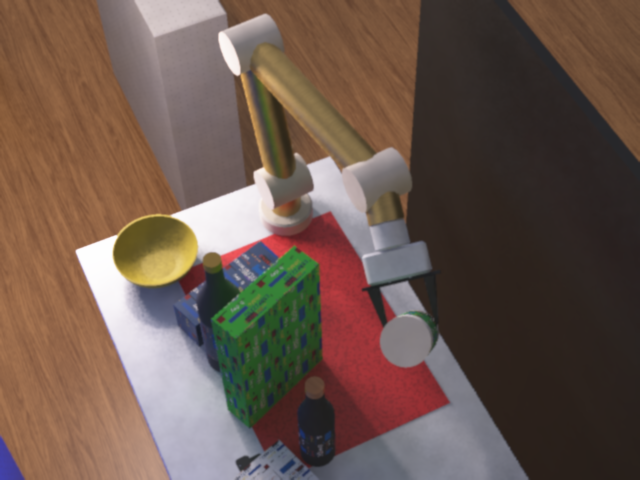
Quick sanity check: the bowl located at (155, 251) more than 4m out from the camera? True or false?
False
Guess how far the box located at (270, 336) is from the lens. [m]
1.83m
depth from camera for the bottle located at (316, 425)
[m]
1.82m
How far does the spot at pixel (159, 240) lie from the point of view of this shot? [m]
2.21m
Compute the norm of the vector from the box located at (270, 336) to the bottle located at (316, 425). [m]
0.16m
